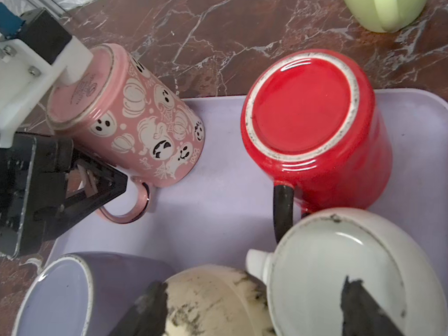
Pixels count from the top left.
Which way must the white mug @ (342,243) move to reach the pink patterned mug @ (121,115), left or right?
left

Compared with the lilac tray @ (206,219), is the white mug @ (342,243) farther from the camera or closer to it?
closer

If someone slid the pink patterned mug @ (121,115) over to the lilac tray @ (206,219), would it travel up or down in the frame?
down

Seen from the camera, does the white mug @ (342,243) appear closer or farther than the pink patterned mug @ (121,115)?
closer

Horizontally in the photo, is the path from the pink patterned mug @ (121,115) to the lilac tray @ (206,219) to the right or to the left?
right

